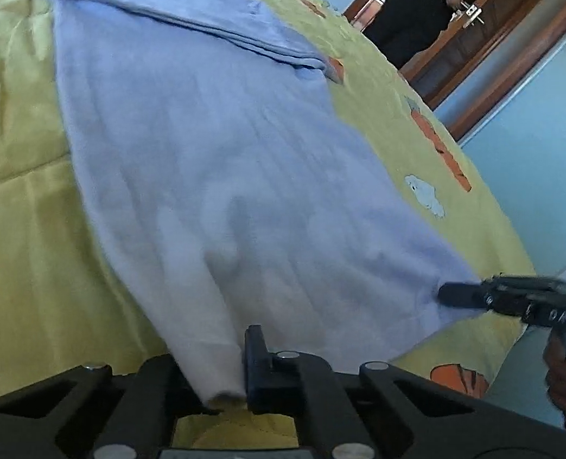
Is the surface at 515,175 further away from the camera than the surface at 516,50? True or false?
False.
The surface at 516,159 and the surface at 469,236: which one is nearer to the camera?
Pretty sure it's the surface at 469,236.
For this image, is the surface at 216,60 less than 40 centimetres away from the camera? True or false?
True.
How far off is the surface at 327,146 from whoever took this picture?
Maybe 34 centimetres.
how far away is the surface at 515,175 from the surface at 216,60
131 centimetres or so.
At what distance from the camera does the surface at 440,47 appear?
Looks like 221 centimetres.
